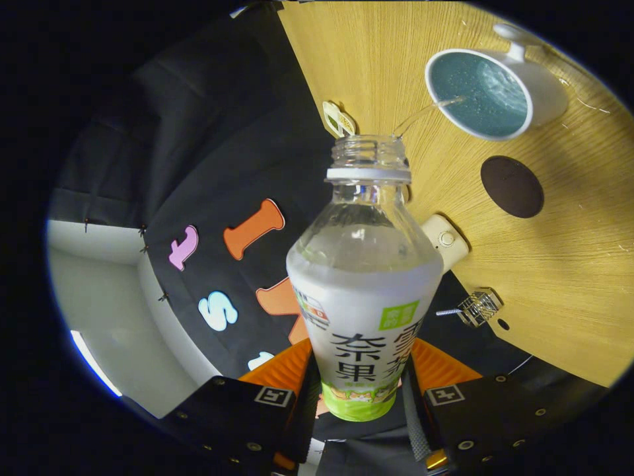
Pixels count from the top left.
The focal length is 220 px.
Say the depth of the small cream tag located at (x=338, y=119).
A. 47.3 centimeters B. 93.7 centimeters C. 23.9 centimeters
A
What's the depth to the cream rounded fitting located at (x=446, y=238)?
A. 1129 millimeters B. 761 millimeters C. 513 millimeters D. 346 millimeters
D
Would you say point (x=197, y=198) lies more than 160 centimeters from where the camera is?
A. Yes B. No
B
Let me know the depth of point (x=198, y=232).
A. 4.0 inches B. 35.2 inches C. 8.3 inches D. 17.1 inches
B
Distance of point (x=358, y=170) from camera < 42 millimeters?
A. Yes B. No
B
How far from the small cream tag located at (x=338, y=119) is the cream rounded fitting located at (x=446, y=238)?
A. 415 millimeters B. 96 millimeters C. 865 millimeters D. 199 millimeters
A
